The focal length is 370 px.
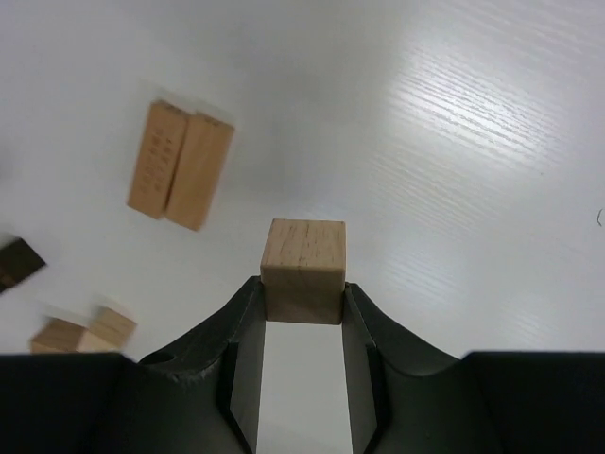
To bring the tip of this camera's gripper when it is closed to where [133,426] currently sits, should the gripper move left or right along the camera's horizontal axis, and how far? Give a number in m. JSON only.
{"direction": "left", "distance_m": 0.018}

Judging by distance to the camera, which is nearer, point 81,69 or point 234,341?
point 234,341

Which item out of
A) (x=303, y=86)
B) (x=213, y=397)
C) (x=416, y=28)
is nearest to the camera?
(x=213, y=397)

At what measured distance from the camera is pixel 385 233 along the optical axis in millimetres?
250

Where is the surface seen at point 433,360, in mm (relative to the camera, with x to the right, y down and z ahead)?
(23, 24, 69)

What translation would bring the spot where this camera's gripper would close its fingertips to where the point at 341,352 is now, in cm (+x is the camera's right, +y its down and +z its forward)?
(2.9, 7.7, 15.5)

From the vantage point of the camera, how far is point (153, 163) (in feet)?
0.770

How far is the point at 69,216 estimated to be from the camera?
0.279 meters

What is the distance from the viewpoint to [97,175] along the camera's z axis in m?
0.260

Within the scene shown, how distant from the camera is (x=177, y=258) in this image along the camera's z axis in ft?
0.930

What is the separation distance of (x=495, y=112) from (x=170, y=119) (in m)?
0.188

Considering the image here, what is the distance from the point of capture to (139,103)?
0.761 ft

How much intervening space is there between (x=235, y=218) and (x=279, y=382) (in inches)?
6.37

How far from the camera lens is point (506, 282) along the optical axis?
0.834 ft

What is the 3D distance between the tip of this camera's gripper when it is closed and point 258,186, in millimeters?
115

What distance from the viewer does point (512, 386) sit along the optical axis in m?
0.032

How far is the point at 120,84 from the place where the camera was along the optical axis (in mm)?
228

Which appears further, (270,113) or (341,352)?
(341,352)

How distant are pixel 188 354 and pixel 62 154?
0.249 meters

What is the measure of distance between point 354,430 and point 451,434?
0.240 ft

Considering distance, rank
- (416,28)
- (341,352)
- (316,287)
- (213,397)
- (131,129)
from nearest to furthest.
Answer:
(213,397)
(316,287)
(416,28)
(131,129)
(341,352)

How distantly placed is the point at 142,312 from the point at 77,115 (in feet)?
0.533

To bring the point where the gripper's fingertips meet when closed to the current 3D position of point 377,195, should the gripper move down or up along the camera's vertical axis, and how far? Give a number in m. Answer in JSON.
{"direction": "up", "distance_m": 0.045}

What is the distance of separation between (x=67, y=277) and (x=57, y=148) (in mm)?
114

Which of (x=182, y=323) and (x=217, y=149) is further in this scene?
(x=182, y=323)

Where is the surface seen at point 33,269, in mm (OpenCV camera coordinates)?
(-221, 30, 294)

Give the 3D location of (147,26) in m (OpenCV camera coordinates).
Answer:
(-0.092, -0.118, 0.210)
